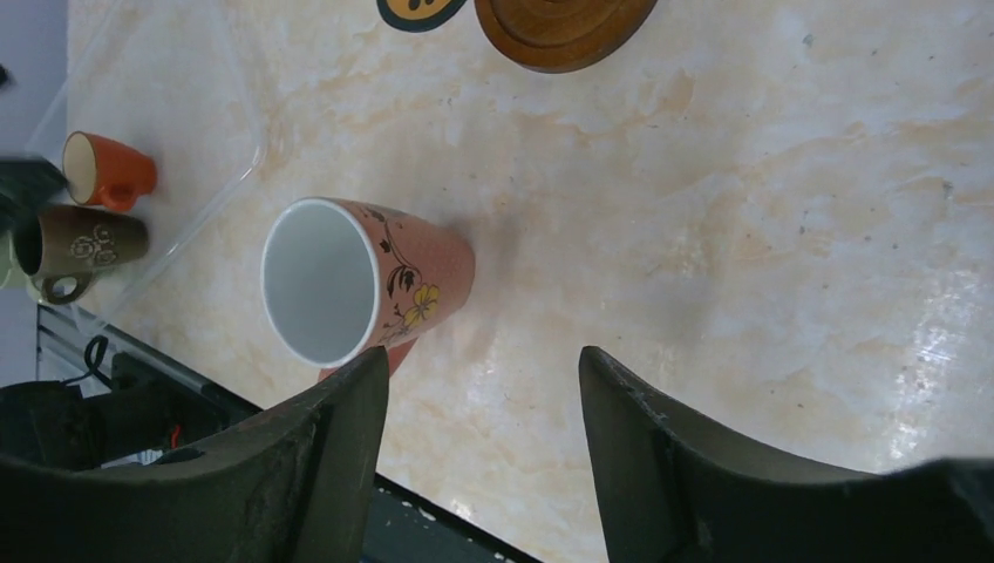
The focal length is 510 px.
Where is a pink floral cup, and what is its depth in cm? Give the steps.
Position in the image: (326, 258)
Endpoints: (262, 272), (461, 305)
Apparent span = √((461 - 262)² + (305 - 272)²) = 202 px
Real span ≈ 10.8 cm
Distance = focal length · real span / apparent span = 510 · 10.8 / 202 = 27.3 cm
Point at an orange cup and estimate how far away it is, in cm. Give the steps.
Position in the image: (111, 175)
Endpoints: (102, 205), (114, 141)
Apparent span = √((114 - 102)² + (205 - 141)²) = 65 px
Real span ≈ 5.9 cm
Distance = focal length · real span / apparent span = 510 · 5.9 / 65 = 46.3 cm
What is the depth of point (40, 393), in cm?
40.1
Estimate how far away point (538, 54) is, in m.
0.28
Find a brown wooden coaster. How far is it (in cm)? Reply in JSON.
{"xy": [553, 35], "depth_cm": 27.1}
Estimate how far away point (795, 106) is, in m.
0.23
